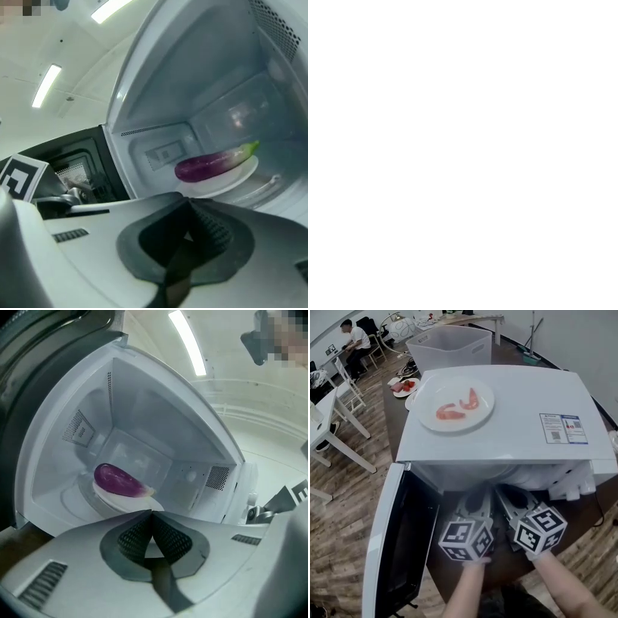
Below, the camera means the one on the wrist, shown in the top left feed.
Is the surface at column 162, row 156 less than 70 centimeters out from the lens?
yes
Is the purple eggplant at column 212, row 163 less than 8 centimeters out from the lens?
no
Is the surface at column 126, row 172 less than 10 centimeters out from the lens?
no
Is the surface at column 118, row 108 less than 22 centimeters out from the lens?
yes
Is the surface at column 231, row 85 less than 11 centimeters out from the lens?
no
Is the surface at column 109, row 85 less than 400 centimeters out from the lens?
yes
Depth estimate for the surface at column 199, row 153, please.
36.0 centimeters
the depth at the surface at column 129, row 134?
26.1 centimeters
